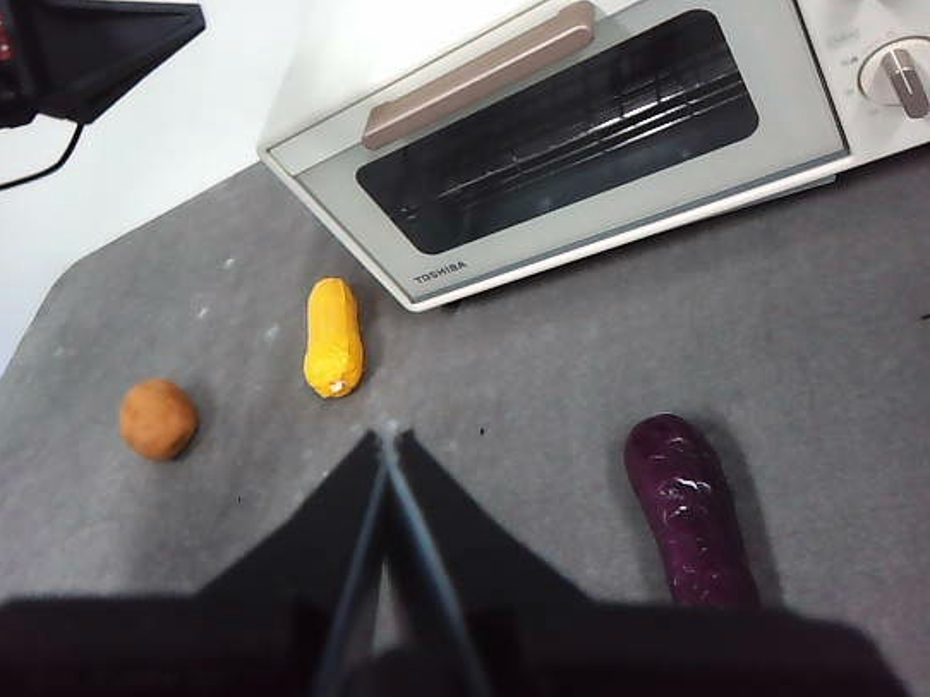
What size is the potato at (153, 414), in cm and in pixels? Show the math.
Physical size ≈ 7.4 cm
Edge pixels: (128, 389), (186, 447)
Apparent size = sqrt((186 - 128)^2 + (447 - 389)^2) = 82 px
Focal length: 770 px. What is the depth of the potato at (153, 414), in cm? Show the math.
Distance = focal length * physical size / apparent size = 770 * 7.4 / 82 = 69.5 cm
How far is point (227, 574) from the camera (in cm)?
8.3
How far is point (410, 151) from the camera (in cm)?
45.8
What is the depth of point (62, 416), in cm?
85.7
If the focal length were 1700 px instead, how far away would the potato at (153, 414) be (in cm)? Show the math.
Distance = focal length * physical size / apparent size = 1700 * 7.4 / 82 = 153.4 cm
